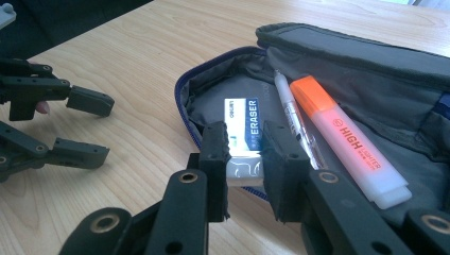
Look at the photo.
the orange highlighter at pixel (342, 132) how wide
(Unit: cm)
2.6 centimetres
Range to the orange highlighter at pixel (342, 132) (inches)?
6.8 inches
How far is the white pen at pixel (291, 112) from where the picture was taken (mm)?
191 millimetres
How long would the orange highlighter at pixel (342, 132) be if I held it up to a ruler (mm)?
120 millimetres
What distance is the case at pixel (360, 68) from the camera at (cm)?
19.6 centimetres
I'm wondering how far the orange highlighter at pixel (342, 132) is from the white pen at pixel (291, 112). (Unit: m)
0.041 metres
